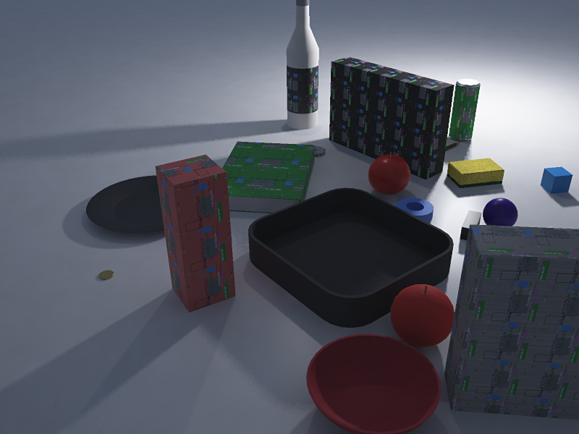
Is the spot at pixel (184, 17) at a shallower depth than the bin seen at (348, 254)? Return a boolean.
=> False
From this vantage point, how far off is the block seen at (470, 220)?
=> ~38.4 inches
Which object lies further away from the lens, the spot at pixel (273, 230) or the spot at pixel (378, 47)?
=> The spot at pixel (378, 47)
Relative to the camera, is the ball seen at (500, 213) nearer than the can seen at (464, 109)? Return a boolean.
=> True
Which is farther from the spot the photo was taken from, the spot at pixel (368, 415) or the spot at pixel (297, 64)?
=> The spot at pixel (297, 64)
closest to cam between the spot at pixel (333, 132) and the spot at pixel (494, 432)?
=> The spot at pixel (494, 432)
